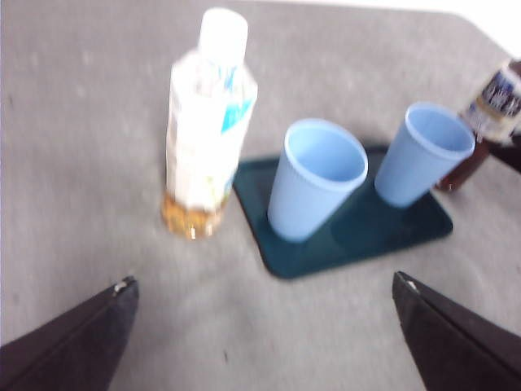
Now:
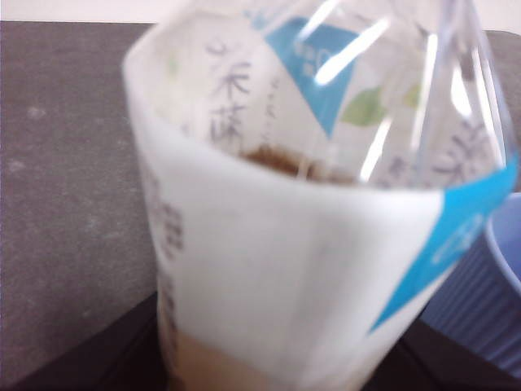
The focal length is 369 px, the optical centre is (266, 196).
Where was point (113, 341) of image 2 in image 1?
on the gripper
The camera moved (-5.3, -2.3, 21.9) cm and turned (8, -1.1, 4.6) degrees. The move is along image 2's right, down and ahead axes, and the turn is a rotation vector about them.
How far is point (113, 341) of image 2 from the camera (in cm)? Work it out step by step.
Match in image 1: it moves with the camera, so can't triangulate
Depth by eye ≈ 8.2 cm
